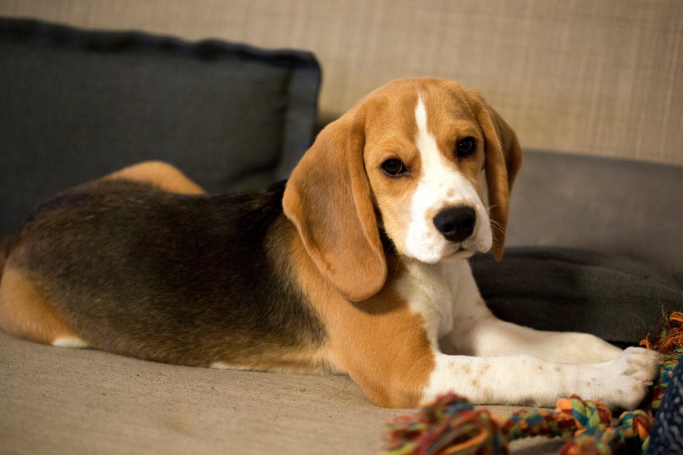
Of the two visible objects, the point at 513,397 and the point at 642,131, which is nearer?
the point at 513,397

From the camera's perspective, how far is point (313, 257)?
79.8 inches

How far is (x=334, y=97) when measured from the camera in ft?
12.5

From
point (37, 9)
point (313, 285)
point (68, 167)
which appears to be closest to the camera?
point (313, 285)

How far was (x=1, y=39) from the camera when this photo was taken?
3.52 meters

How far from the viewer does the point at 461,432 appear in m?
1.28

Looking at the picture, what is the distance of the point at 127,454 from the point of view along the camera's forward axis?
149 cm

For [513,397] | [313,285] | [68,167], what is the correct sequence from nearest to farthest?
1. [513,397]
2. [313,285]
3. [68,167]

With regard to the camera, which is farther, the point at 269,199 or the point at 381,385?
the point at 269,199

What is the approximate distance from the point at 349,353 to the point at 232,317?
0.46 metres

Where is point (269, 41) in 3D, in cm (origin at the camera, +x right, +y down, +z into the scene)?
(-45, -117, 391)

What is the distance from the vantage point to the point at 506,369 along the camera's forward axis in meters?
1.85

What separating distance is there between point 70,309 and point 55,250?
24 cm

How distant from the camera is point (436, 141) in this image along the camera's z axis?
1.98 metres

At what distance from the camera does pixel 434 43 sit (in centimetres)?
369

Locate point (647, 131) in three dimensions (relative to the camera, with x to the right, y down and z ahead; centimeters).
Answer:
(172, -54, 351)

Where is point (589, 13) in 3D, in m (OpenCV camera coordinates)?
(1.40, -1.21, 3.52)

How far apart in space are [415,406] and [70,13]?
3.53 metres

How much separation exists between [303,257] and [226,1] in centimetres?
239

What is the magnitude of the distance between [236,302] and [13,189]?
1819mm

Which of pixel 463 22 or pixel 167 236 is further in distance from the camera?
pixel 463 22

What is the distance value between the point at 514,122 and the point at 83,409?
279 centimetres

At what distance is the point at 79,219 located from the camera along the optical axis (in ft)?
7.95
